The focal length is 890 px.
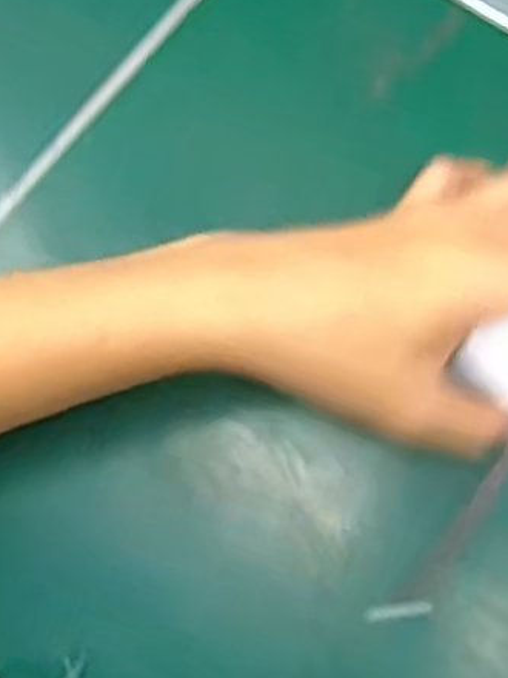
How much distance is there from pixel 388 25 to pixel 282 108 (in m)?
0.065

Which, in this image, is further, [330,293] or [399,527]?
[399,527]

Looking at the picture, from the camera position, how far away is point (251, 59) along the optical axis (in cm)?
39.9

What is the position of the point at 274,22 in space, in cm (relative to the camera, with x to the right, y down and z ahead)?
(0.9, -14.6, 39.8)

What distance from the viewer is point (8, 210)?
0.417m

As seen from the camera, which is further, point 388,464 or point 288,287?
point 388,464

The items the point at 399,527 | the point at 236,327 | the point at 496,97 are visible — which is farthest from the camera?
the point at 496,97

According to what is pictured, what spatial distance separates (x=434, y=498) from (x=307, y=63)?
20.0 centimetres

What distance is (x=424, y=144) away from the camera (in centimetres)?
41.6

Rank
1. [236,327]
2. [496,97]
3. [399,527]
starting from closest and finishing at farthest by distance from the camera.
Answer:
[236,327] → [399,527] → [496,97]

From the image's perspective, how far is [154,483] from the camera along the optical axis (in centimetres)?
37.7

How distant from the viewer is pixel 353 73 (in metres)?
0.406

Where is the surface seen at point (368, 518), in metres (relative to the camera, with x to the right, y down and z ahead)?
(0.047, 0.071, 0.372)

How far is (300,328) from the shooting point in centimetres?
29.9

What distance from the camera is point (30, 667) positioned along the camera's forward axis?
1.204 feet

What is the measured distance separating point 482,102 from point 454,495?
0.182 meters

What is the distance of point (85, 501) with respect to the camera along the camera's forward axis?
37.3cm

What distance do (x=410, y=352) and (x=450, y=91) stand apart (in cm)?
16.8

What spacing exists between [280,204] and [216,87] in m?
0.063

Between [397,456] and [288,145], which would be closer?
[397,456]

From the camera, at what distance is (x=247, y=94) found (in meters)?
0.403

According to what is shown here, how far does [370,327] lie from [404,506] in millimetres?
102

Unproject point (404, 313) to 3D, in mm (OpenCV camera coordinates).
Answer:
(50, -9, 298)
